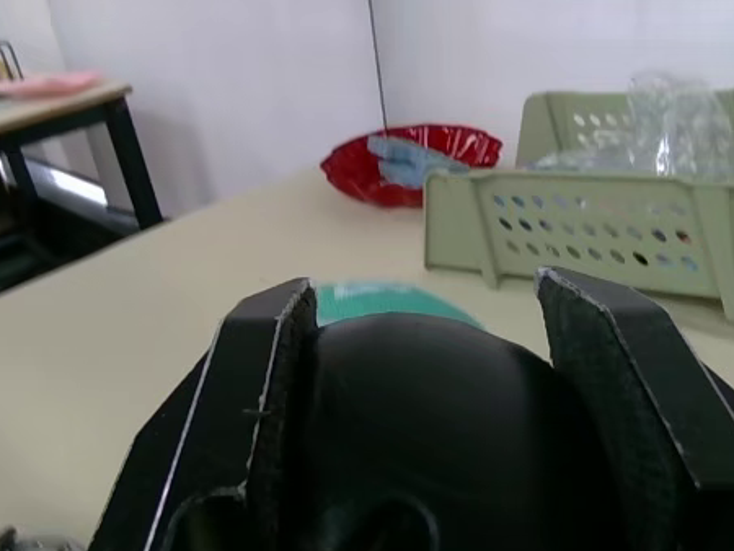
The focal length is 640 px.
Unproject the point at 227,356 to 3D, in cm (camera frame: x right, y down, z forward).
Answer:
(-1.5, 0.9, 6.9)

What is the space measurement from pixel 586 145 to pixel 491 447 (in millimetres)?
721

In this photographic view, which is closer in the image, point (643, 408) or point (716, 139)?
point (643, 408)

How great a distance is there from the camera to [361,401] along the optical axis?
7.1 centimetres

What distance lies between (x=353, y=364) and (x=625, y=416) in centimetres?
3.0

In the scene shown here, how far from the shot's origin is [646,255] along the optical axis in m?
0.520

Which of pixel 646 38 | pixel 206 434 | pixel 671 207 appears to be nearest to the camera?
pixel 206 434

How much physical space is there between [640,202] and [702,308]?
10.1cm

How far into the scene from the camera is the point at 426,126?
92.6 cm

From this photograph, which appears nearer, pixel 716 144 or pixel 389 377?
pixel 389 377

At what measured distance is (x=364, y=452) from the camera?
0.218 ft

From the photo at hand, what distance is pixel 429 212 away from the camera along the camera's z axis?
2.022 feet

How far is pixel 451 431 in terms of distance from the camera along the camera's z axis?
2.70 inches

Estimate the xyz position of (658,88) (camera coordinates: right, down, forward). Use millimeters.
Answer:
(262, -168, 568)

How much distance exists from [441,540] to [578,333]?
32mm

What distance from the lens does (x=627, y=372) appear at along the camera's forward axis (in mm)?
65

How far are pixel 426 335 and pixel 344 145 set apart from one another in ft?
2.793

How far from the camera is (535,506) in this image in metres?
0.065

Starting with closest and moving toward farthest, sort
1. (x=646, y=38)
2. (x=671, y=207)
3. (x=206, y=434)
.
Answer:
(x=206, y=434), (x=671, y=207), (x=646, y=38)

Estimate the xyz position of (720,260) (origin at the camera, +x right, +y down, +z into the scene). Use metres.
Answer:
(0.269, -0.012, 0.484)

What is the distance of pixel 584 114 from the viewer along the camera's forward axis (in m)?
0.724

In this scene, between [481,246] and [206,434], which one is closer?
[206,434]

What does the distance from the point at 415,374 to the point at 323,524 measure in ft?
0.066
